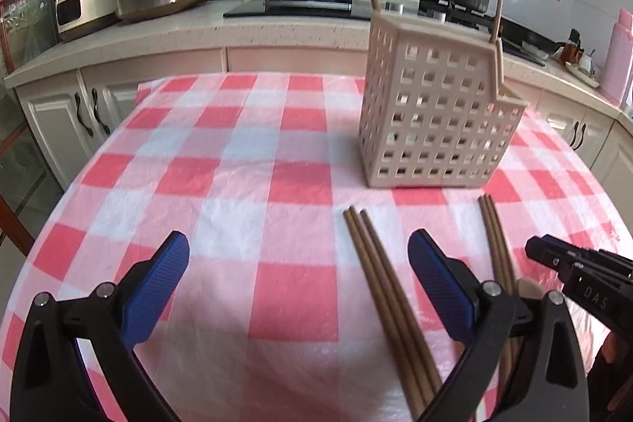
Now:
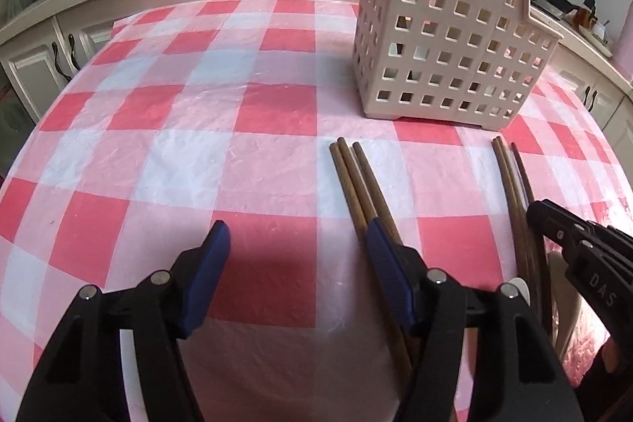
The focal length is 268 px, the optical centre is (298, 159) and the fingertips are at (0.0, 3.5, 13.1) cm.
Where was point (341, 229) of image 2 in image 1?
[354, 273]
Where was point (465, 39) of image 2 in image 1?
[445, 123]
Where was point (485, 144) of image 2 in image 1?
[467, 201]
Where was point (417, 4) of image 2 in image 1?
[408, 103]
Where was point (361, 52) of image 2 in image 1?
[365, 135]
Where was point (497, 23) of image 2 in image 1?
[471, 107]
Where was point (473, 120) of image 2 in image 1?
[457, 183]
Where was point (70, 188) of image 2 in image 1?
[124, 240]
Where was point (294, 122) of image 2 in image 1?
[315, 194]
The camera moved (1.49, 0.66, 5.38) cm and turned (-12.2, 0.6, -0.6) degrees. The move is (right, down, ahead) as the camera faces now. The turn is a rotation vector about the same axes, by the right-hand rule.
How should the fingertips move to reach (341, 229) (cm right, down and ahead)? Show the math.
Same point in image 1: (354, 273)
Lens distortion: too large to triangulate
Depth ≈ 13.4 cm
Right of the camera = (x - centre x) · depth / focal length = (341 - 298) · 13.4 / 268 = 2.2 cm
Down from the camera = (y - centre y) · depth / focal length = (229 - 159) · 13.4 / 268 = 3.5 cm
Offset = (right, down, depth) - fingertips = (2.2, 3.5, 13.4) - (0.0, 3.5, 13.1) = (2.2, 0.0, 0.3) cm
Between the fingers? maybe
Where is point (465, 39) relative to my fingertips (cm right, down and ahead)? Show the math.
Same point in image 1: (445, 123)
Lens distortion: too large to triangulate
Depth ≈ 12.9 cm
Right of the camera ≈ 10.2 cm
Down from the camera ≈ -7.3 cm
Offset = (right, down, depth) - fingertips = (10.2, -7.3, 12.9) - (0.0, 3.5, 13.1) = (10.2, -10.8, -0.2) cm
Between the fingers? no
